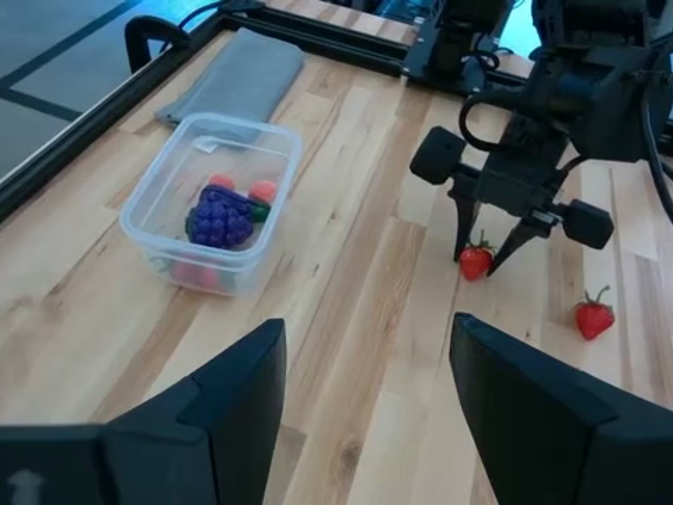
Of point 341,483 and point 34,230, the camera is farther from point 34,230.
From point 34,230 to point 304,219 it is 27.4cm.
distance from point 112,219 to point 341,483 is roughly 33.9cm
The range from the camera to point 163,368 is 37.3cm.
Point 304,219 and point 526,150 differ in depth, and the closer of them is point 526,150.
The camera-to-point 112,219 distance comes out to 46.4cm.
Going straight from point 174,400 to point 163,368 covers 34.0cm.
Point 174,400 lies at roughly 6.5cm from the camera.
